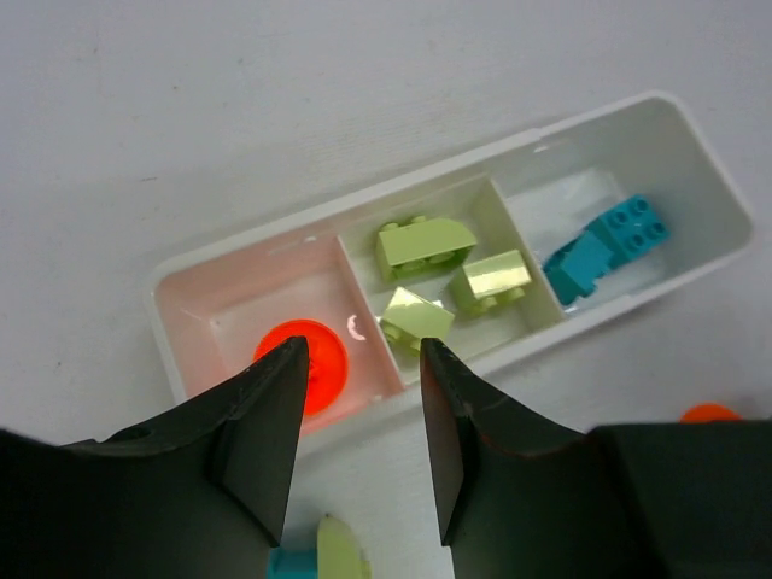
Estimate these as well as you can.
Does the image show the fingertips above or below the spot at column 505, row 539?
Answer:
above
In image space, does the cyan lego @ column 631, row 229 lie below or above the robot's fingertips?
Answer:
above
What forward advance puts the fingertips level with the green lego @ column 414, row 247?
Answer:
about 3.5 inches
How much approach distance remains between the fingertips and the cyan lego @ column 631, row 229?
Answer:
about 4.6 inches
